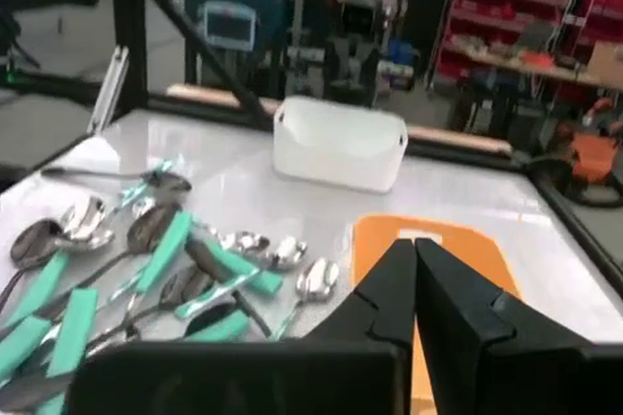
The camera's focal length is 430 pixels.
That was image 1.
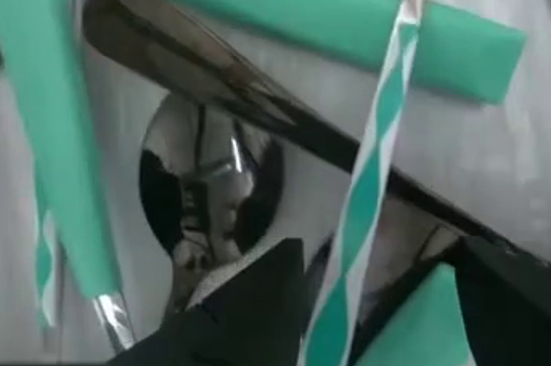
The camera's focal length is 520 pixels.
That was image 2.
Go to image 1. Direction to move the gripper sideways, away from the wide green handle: right.
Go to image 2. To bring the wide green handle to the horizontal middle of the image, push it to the left.
